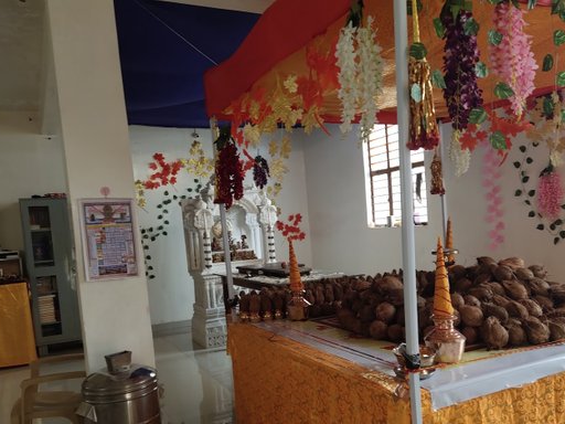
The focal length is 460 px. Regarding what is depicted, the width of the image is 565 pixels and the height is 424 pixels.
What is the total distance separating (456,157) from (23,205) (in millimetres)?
5292

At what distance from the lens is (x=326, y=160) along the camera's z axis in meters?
7.96

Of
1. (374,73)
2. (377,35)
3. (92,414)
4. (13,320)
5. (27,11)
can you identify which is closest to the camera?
(374,73)

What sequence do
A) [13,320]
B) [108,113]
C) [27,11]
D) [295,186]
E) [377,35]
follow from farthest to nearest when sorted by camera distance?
[295,186] → [13,320] → [27,11] → [108,113] → [377,35]

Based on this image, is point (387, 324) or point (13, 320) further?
point (13, 320)

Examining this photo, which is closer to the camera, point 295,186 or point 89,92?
point 89,92

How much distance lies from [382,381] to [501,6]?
4.49ft

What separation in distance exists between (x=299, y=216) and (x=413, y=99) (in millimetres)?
7010

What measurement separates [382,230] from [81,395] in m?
4.87

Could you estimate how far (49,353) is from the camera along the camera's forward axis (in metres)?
5.95

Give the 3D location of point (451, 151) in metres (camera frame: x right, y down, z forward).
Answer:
(0.99, -0.35, 2.65)

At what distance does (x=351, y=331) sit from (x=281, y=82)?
1.38m

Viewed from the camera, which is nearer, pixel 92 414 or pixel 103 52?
pixel 92 414

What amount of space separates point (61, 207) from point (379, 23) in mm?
5318

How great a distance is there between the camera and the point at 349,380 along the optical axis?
173cm

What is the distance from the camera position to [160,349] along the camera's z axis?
5.69 meters

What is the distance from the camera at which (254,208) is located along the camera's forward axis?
22.5ft

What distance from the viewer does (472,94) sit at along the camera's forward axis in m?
1.44

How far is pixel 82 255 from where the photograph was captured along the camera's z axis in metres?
2.78

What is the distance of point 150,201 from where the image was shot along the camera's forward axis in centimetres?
717

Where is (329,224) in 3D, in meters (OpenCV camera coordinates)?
(0.82, 0.22, 7.98)

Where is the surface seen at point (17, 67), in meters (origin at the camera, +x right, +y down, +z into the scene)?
(-2.65, -1.44, 4.67)

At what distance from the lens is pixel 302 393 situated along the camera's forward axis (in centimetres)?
206
